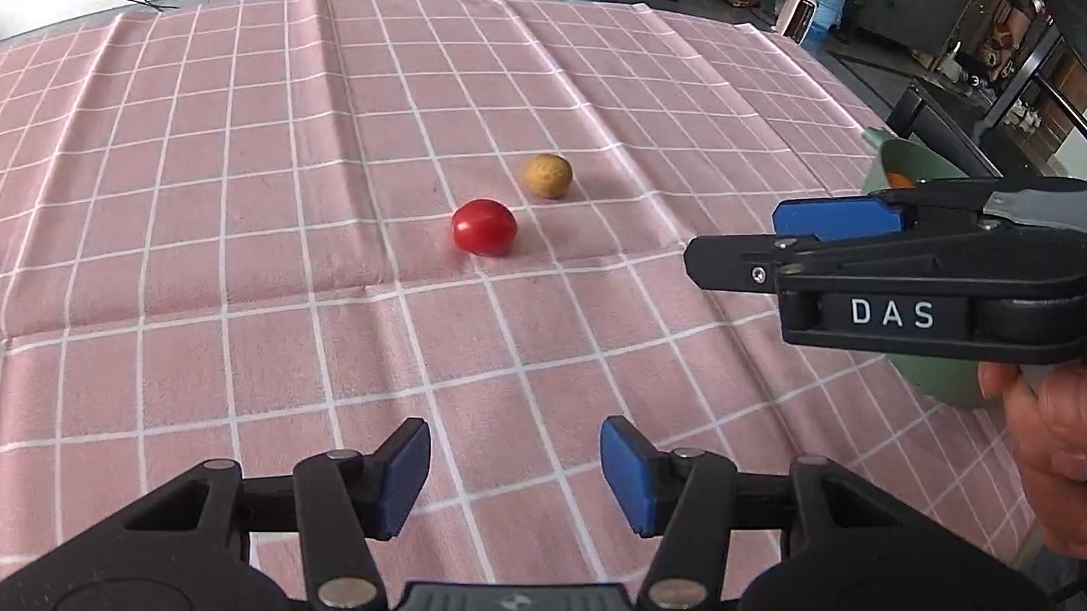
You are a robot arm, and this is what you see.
The tan-brown round fruit less wide than 5.2 cm? Answer in JSON. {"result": true}
What distance is the tan-brown round fruit from the camera at in cm? Answer in JSON. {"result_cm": 29.4}
